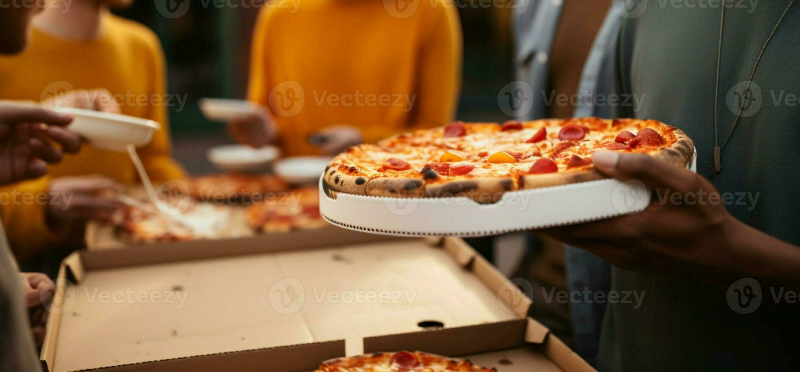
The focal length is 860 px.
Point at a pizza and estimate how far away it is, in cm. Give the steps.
Pixel: (496, 156)
Opposite edges: (323, 175), (688, 137)
Apparent size = sqrt((688 - 323)^2 + (175 - 137)^2) = 367 px
Actual size ≈ 36.7 cm
Distance = focal length * actual size / apparent size = 860 * 36.7 / 367 = 86.0 cm
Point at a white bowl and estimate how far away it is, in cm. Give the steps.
Pixel: (111, 129)
Opposite edges: (59, 110), (152, 136)
Apparent size = sqrt((152 - 59)^2 + (136 - 110)^2) = 97 px
Actual size ≈ 12.5 cm
Distance = focal length * actual size / apparent size = 860 * 12.5 / 97 = 110.8 cm
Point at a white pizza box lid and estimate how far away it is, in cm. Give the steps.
Pixel: (486, 216)
Opposite edges: (326, 219), (693, 168)
Apparent size = sqrt((693 - 326)^2 + (219 - 168)^2) = 371 px
Actual size ≈ 32.4 cm
Distance = focal length * actual size / apparent size = 860 * 32.4 / 371 = 75.1 cm
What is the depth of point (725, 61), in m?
0.86
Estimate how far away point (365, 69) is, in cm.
156.9
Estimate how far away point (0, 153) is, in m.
1.07
